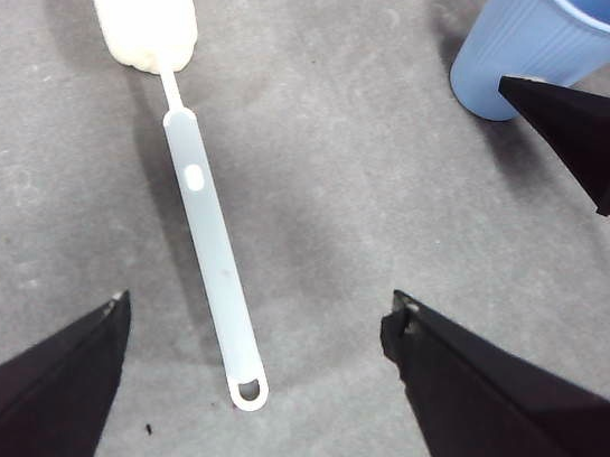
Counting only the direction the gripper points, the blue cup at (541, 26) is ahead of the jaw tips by 164 millimeters.
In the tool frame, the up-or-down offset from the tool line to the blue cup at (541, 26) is 66 millimeters up.
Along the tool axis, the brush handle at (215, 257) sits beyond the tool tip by 138 millimeters.
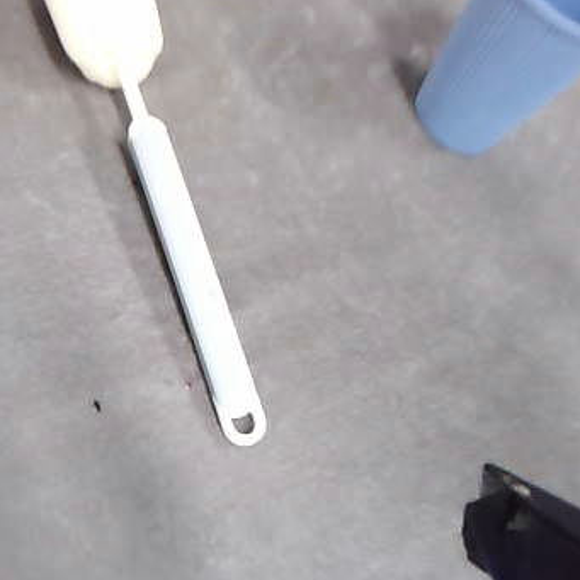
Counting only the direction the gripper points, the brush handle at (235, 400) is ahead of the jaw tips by 201 millimeters.
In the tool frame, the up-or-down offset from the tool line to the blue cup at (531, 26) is 81 millimeters up.
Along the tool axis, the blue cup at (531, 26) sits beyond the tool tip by 297 millimeters.
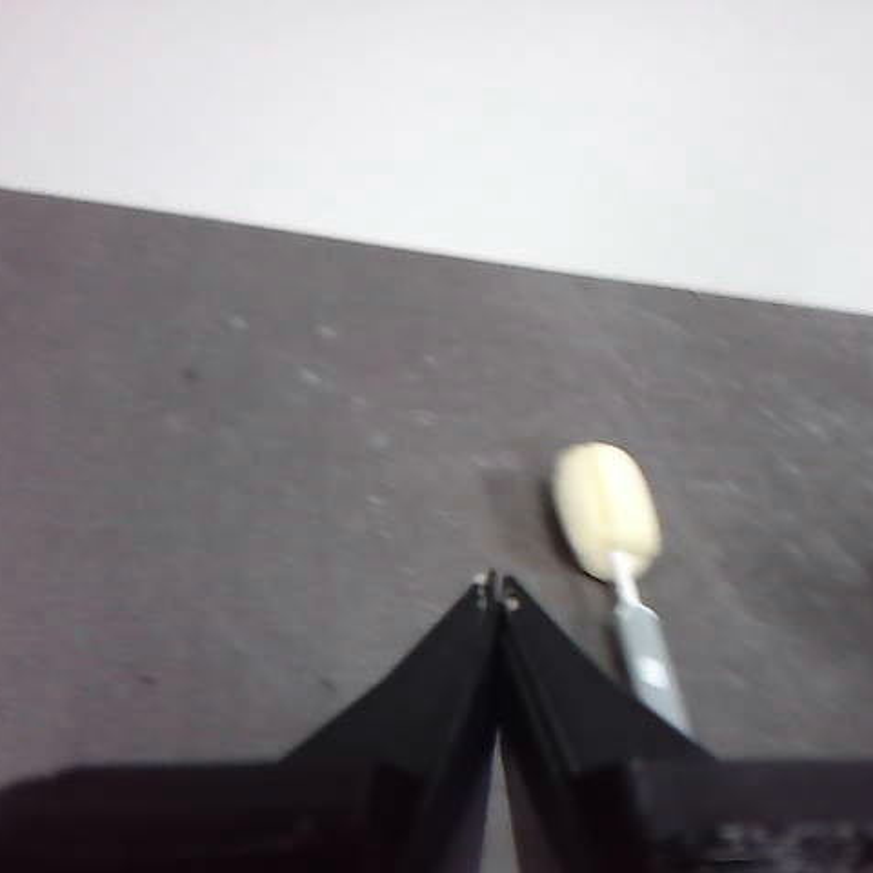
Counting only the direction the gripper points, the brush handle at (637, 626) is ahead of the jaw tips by 244 millimeters.
